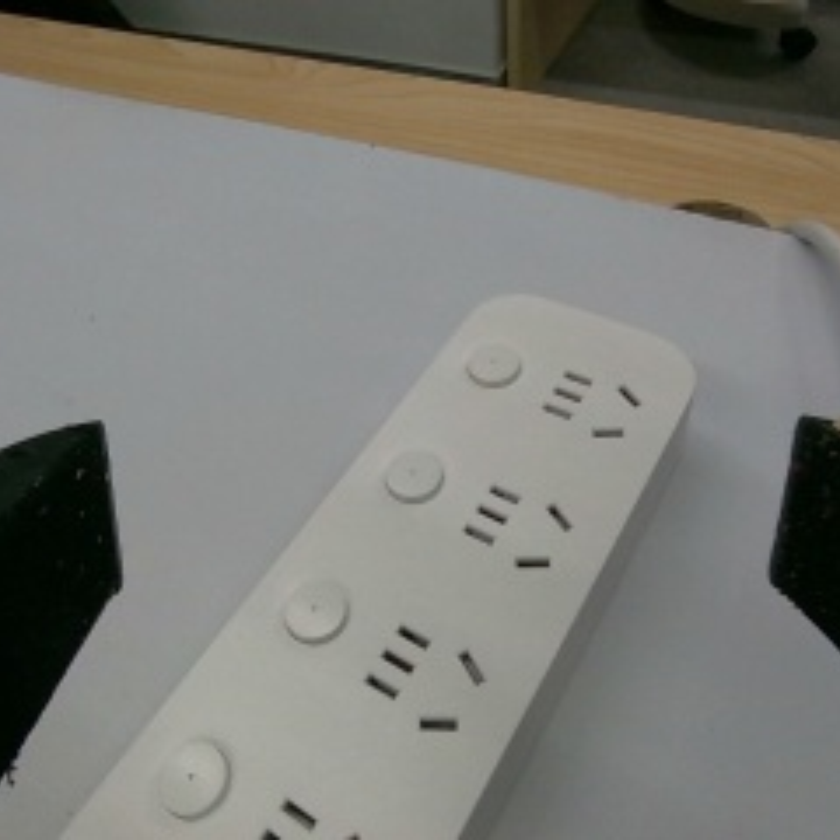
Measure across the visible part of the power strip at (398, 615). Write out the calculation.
True size ≈ 6.7 cm
Edge pixels: (298, 537), (524, 714)
Apparent size = √((524 − 298)² + (714 − 537)²) = 287 px
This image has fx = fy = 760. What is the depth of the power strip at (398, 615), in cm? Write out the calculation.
Depth = focal length × true size ÷ apparent size = 760 × 6.7 ÷ 287 = 17.7 cm
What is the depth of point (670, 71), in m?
1.61
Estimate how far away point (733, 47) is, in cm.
164.1
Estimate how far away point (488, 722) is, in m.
0.16
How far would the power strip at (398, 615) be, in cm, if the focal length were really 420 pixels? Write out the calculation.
Depth = focal length × true size ÷ apparent size = 420 × 6.7 ÷ 287 = 9.8 cm
